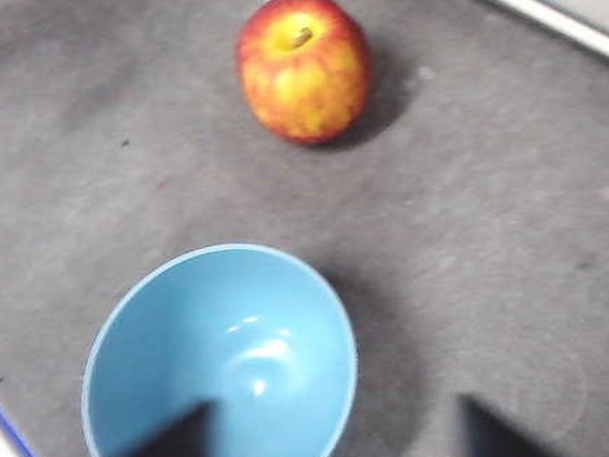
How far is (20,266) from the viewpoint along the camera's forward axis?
0.381 m

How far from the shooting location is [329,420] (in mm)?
269

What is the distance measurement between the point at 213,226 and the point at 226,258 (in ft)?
0.244

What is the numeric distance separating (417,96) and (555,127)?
79 millimetres

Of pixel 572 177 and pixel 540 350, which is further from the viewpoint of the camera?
pixel 572 177

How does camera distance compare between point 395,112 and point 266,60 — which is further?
point 395,112

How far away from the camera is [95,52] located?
17.55 inches

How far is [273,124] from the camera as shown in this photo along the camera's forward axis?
1.119ft

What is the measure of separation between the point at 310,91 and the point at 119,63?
0.176 metres

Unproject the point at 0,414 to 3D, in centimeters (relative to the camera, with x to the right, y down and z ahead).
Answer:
(-16.2, 10.0, 34.2)

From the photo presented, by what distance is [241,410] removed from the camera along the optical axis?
1.012 ft

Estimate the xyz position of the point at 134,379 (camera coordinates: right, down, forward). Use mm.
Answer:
(-79, 70, 293)

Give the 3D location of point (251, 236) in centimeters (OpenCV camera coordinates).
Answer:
(-3.0, 0.4, 35.5)

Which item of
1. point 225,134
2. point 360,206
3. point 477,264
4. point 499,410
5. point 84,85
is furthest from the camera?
point 84,85

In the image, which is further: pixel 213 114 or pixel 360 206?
pixel 213 114

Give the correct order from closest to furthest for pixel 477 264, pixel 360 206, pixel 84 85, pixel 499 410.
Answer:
pixel 499 410, pixel 477 264, pixel 360 206, pixel 84 85

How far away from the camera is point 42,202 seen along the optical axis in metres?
0.398

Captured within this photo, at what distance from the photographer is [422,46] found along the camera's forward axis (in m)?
0.382

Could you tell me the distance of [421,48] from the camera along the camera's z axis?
38.2cm

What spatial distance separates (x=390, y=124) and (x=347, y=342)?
0.524ft

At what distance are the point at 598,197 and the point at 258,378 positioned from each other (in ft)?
0.641

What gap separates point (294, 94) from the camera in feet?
1.058

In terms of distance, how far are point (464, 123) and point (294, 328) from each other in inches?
5.89
